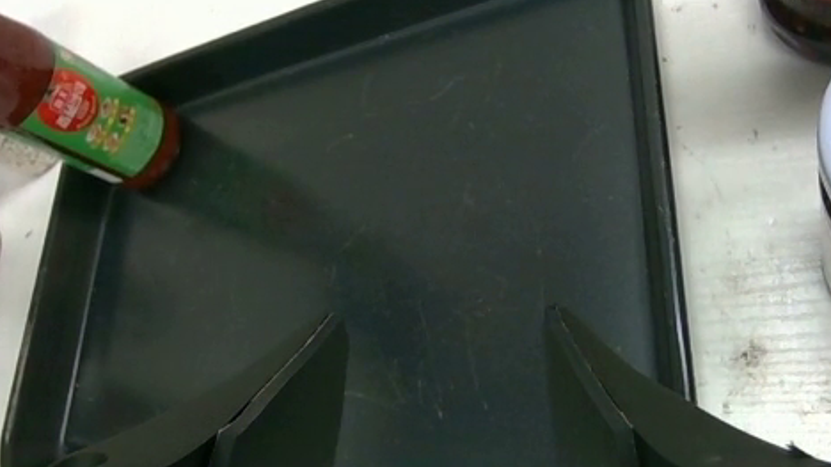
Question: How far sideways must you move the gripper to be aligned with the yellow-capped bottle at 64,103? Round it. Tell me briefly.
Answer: Estimate: 18cm to the left.

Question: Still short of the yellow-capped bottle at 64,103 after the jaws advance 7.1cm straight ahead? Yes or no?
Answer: yes

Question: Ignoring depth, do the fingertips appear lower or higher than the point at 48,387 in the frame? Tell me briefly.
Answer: In the frame, the fingertips appear higher than the point at 48,387.

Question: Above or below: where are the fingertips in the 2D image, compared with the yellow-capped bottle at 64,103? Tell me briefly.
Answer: In the 2D image, the fingertips are below the yellow-capped bottle at 64,103.

